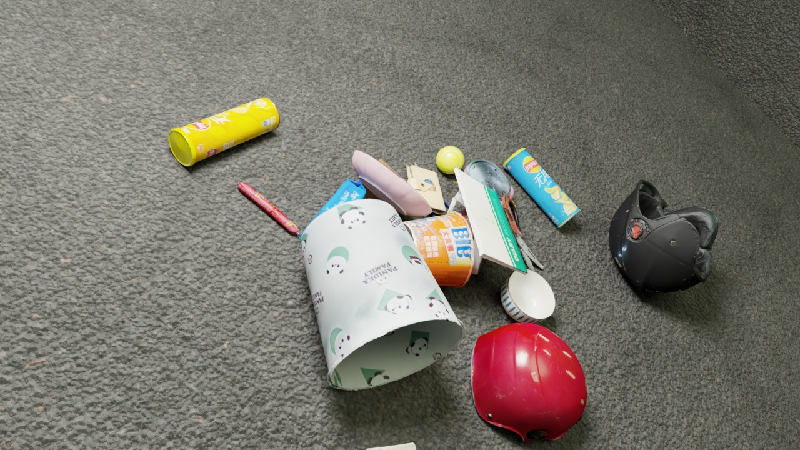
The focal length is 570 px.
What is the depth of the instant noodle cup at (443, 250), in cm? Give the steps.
Edges: (455, 212), (455, 287)
Physical size: about 14.5 cm
Size in pixels = 287 - 212 = 75 px
Depth = focal length * physical size / size in pixels = 570 * 14.5 / 75 = 110.2 cm
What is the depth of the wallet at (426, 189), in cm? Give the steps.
Edges: (406, 165), (446, 210)
Physical size: about 13.2 cm
Size in pixels = sqrt((446 - 406)^2 + (210 - 165)^2) = 60 px
Depth = focal length * physical size / size in pixels = 570 * 13.2 / 60 = 125.4 cm
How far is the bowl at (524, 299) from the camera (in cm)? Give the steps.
Edges: (500, 295), (554, 296)
Physical size: about 11.3 cm
Size in pixels = sqrt((554 - 500)^2 + (296 - 295)^2) = 54 px
Depth = focal length * physical size / size in pixels = 570 * 11.3 / 54 = 119.3 cm
